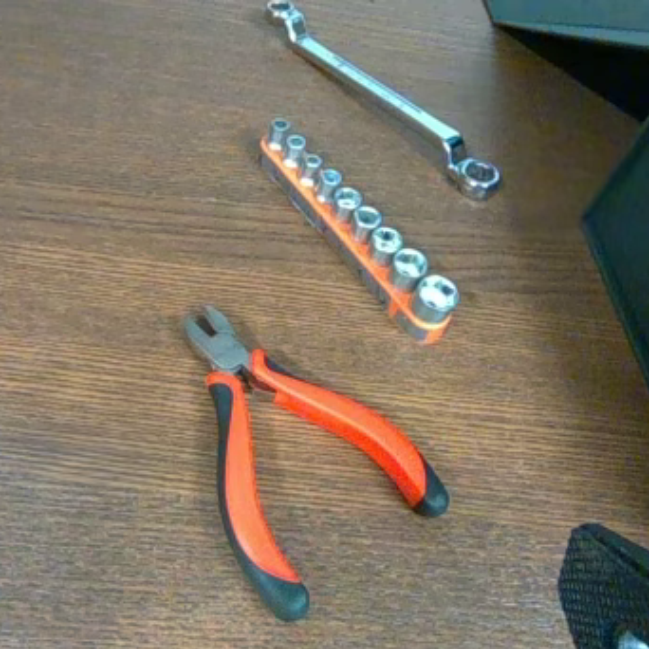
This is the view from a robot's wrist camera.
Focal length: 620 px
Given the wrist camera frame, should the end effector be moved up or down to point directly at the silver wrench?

Up.

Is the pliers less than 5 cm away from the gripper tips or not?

No.

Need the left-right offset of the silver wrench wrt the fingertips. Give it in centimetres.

Right 9.4 cm.

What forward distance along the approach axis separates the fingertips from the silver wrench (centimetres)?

22.3 cm.

